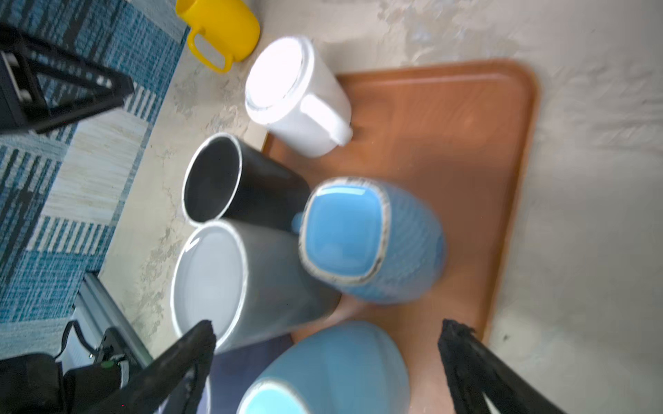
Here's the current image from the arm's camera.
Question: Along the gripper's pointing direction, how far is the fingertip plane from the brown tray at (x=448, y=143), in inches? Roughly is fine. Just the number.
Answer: 5

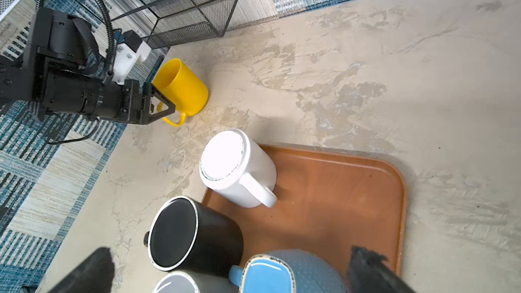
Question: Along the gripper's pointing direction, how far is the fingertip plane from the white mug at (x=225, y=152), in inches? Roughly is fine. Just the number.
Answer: 9

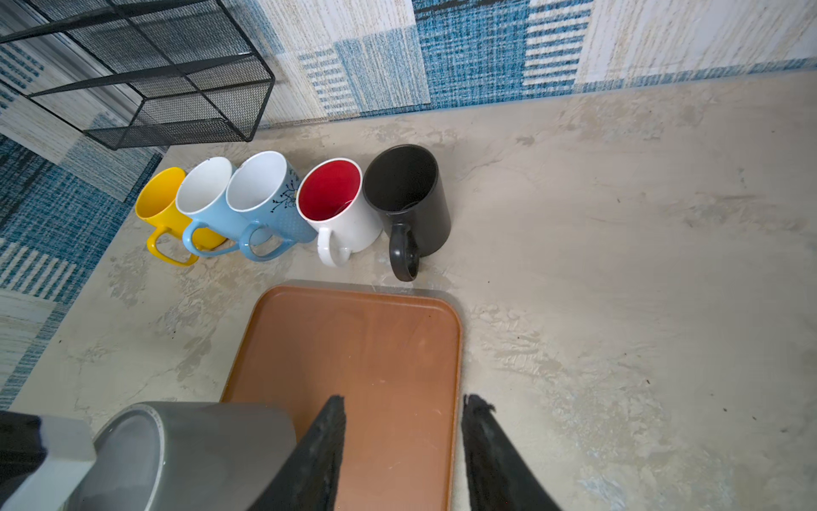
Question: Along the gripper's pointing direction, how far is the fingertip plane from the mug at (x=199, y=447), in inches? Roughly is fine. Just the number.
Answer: 2

